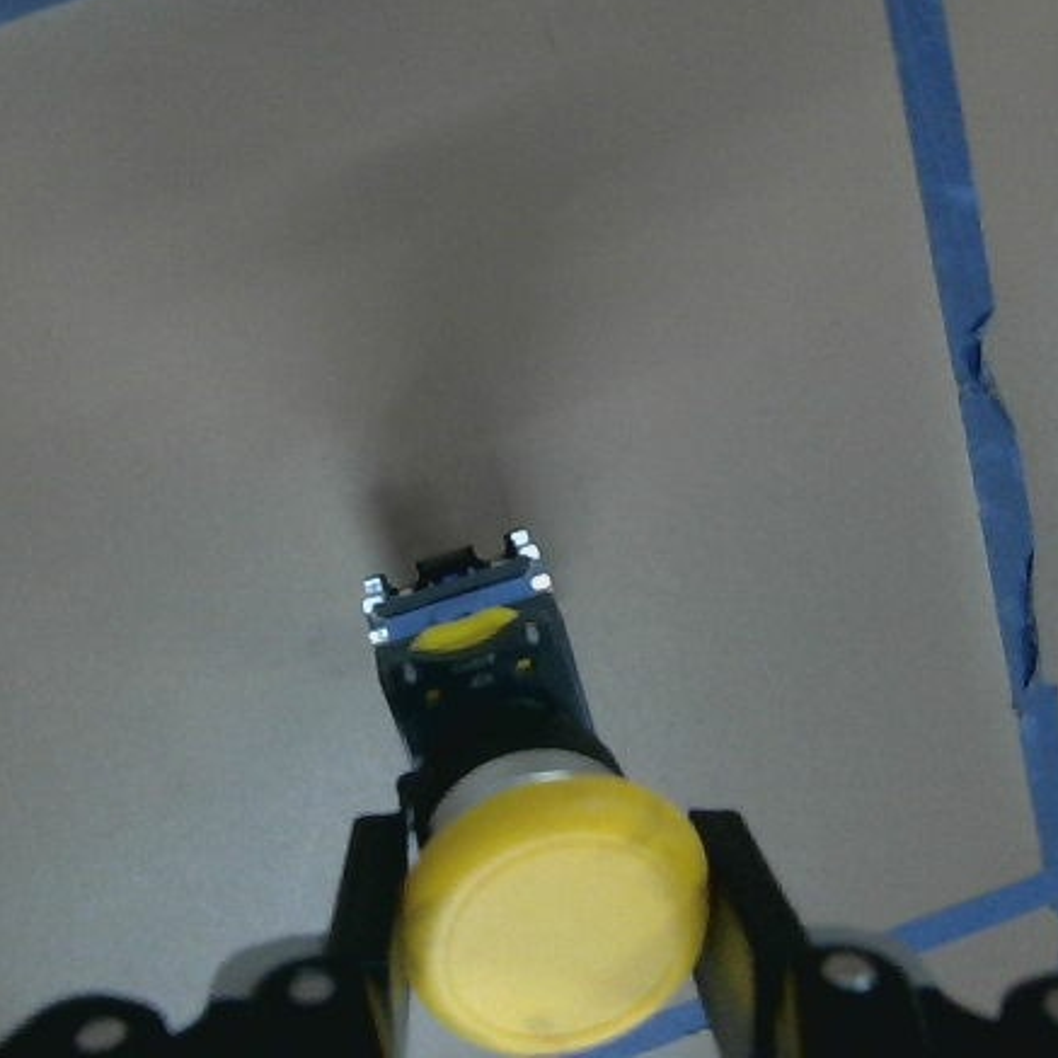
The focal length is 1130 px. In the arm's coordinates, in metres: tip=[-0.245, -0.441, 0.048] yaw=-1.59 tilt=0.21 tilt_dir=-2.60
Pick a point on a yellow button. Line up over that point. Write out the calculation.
Yellow button: at (550, 909)
Spot straight below the gripper: (545, 882)
Offset right in the image ≈ -0.003 m
Offset up in the image ≈ 0.012 m, after correcting for the viewing angle (in raw pixels, the point is below the landing spot)
Image right, in the arm's axes = (cos(yaw), sin(yaw)) = (cos(-1.59), sin(-1.59)) = (-0.019, -1.000)
Image up, in the arm's axes = (-sin(yaw), cos(yaw)) = (1.000, -0.019)
Move = offset right * image right + offset up * image up = -0.003 * (-0.019, -1.000) + 0.012 * (1.000, -0.019) = (0.012, 0.003) m
Target = tip + move = (-0.245, -0.441) + (0.012, 0.003) = (-0.233, -0.438) m
Distance to move = sqrt(0.012^2 + 0.003^2) = 0.012 m
Lined up to begin with (within 0.02 m)? 0.012 < 0.02, so yes
